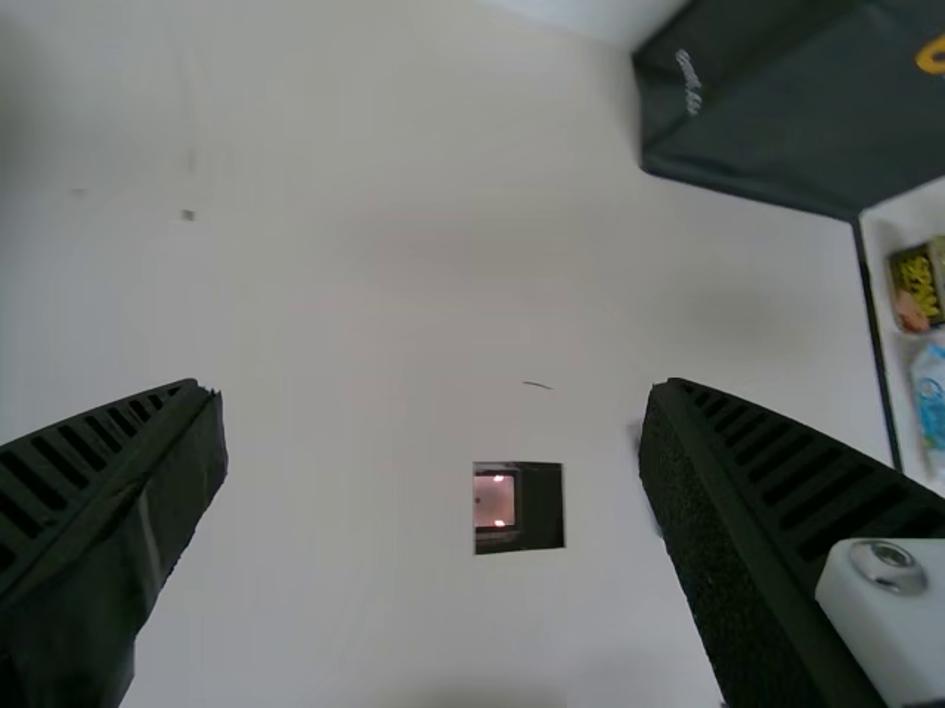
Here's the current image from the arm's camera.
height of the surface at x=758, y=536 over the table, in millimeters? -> About 312 mm
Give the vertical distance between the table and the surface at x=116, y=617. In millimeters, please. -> About 274 mm
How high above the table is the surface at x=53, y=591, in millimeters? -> About 287 mm
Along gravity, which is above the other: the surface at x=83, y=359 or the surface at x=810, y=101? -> The surface at x=810, y=101
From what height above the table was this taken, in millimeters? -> About 368 mm
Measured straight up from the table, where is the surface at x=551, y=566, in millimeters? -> About 0 mm
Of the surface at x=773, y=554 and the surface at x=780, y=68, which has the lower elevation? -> The surface at x=780, y=68
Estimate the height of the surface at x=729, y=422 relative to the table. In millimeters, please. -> About 296 mm
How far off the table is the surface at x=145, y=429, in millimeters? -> About 261 mm
